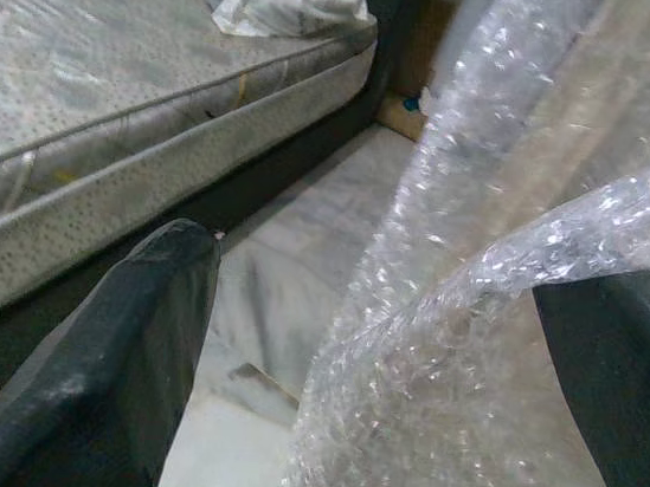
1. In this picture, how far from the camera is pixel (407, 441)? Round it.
About 0.14 m.
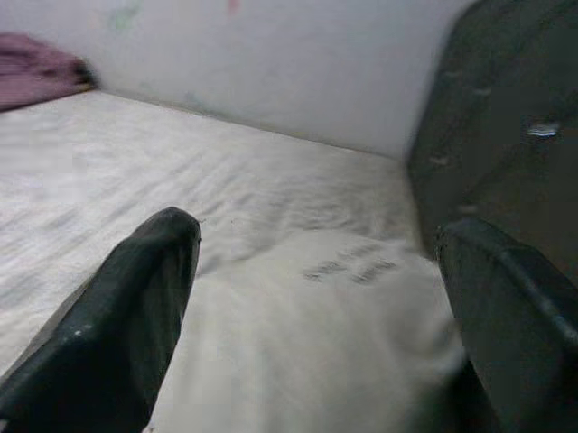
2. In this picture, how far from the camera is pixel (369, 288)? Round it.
About 0.42 m.
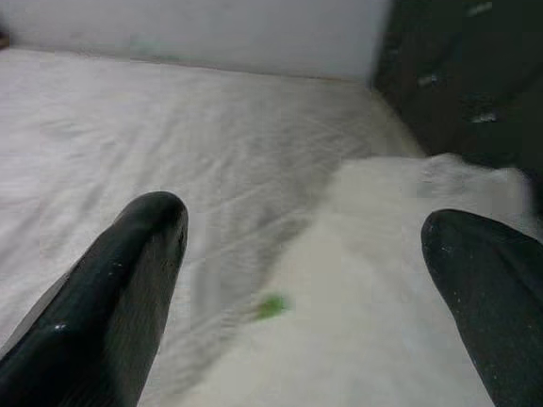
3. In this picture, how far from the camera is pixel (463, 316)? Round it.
About 0.09 m.
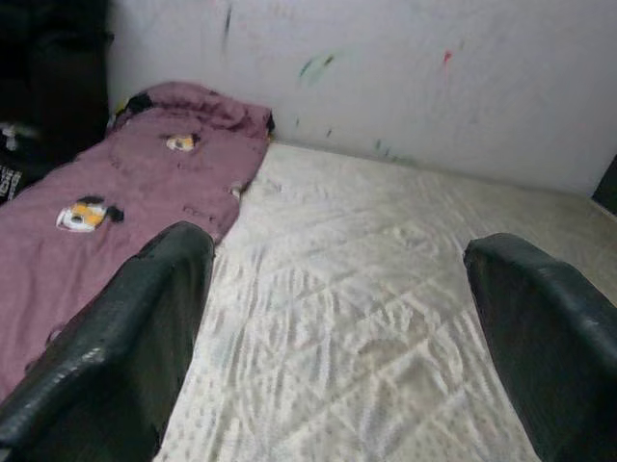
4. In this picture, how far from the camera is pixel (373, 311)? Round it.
About 0.68 m.
